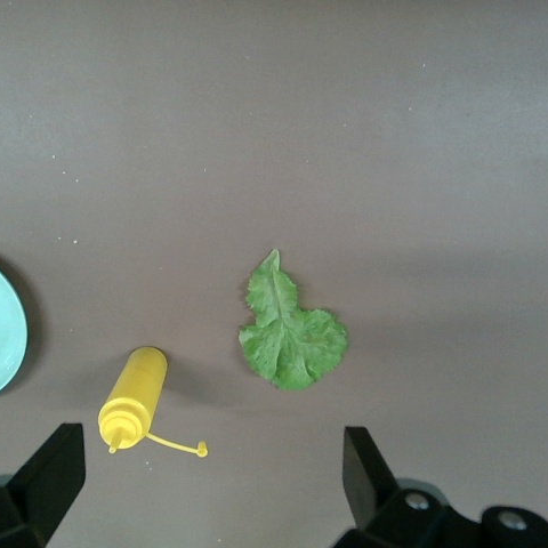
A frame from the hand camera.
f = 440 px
Judging by the camera view, is the yellow squeeze bottle within 0.6 m of the gripper's fingertips, straight-line?
yep
So in this frame, is the gripper off to the right or the left of the green lettuce leaf?
left
